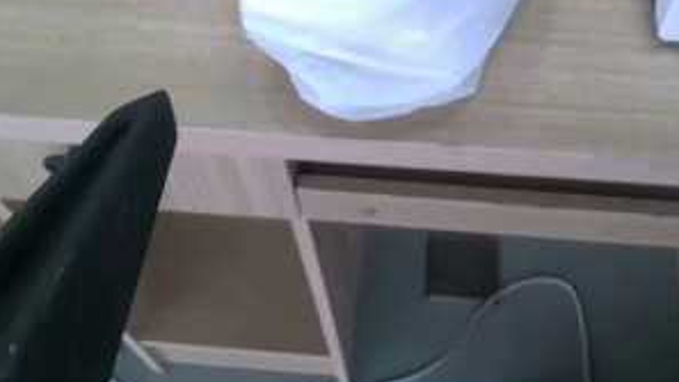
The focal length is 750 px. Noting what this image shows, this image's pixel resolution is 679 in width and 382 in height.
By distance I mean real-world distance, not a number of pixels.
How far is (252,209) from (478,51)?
0.24m

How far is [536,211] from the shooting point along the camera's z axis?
0.55 m

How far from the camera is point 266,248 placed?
110.7 centimetres

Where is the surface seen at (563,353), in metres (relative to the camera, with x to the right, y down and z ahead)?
(0.338, 0.243, 1.113)

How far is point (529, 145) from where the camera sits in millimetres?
464

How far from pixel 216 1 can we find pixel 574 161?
0.27 m

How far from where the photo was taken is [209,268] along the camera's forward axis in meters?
1.10

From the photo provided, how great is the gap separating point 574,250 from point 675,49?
73.8cm

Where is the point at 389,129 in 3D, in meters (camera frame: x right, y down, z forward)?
(0.034, -0.039, 0.475)

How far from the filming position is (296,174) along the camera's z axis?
22.30 inches

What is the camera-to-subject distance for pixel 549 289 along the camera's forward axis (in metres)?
1.17

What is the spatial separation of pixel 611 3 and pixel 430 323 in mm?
722

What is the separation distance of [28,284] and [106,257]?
0.043 feet

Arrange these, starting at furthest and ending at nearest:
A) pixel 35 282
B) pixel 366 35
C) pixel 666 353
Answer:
pixel 666 353 > pixel 366 35 > pixel 35 282

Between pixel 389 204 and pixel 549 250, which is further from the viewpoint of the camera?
pixel 549 250

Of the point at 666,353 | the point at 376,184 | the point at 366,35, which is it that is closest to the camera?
the point at 366,35

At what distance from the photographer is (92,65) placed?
51.4 centimetres

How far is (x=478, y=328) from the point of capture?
3.754ft

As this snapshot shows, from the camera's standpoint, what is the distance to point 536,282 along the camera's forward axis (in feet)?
3.85

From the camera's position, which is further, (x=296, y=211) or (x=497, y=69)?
(x=296, y=211)

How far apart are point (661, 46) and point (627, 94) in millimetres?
52

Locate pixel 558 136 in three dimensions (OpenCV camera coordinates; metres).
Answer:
(0.141, -0.034, 0.465)

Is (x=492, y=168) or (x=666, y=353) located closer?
(x=492, y=168)
